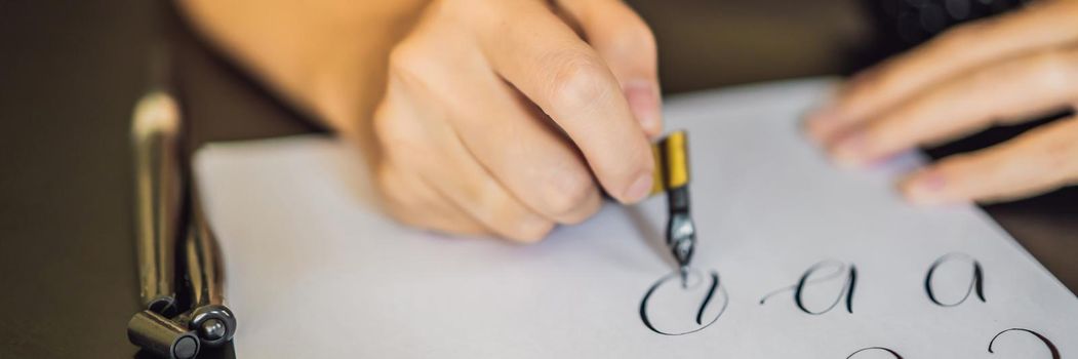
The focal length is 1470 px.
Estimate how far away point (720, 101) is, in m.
0.551
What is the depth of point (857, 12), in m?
0.602
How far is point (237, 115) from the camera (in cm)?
54.7
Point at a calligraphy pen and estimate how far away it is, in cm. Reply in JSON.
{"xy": [676, 196], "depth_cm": 45.2}
